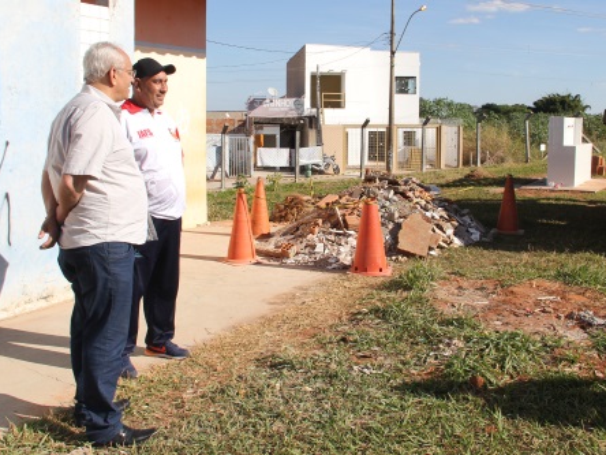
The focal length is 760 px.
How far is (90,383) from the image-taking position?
12.5 feet

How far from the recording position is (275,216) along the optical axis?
12.5m

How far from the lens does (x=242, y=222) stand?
29.1 feet

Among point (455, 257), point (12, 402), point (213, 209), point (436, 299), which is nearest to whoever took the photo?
point (12, 402)

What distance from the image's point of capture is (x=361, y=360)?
5.13 meters

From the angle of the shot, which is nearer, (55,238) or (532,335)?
(55,238)

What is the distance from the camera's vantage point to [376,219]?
822 centimetres

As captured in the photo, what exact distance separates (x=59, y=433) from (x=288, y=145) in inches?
1606

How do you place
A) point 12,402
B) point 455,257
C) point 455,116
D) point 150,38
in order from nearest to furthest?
point 12,402, point 455,257, point 150,38, point 455,116

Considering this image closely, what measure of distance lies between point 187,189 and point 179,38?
85.5 inches

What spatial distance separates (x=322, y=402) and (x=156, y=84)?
2.19 m

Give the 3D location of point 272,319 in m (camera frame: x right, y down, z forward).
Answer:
(-0.25, 0.76, 6.36)

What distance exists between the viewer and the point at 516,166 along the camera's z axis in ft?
94.4

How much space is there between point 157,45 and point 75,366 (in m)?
7.31

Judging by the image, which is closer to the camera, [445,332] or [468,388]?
[468,388]

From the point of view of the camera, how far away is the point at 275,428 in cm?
408

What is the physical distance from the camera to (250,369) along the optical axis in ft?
16.3

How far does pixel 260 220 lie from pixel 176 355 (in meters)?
5.68

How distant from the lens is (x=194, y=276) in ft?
26.4

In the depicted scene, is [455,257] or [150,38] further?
[150,38]

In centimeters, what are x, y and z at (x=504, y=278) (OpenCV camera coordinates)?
(197, 49, 740)

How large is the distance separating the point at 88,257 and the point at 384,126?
38276 millimetres

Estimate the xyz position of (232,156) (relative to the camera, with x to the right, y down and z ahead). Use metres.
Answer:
(-2.50, -2.52, 27.28)
